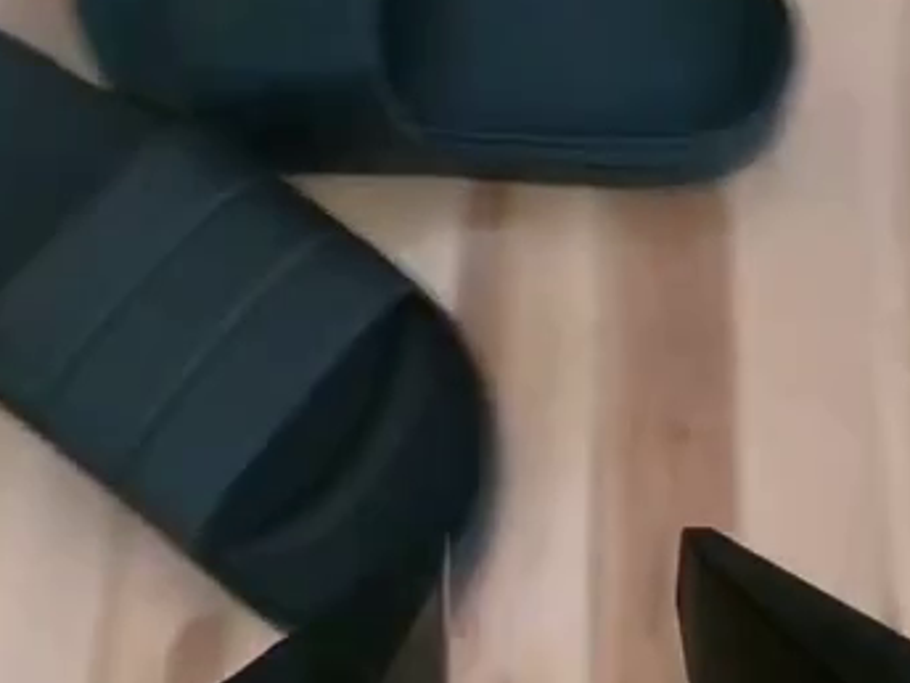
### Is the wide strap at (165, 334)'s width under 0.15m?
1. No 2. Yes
2. Yes

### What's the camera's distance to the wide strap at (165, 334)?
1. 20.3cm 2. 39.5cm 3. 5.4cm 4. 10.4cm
1. 20.3cm

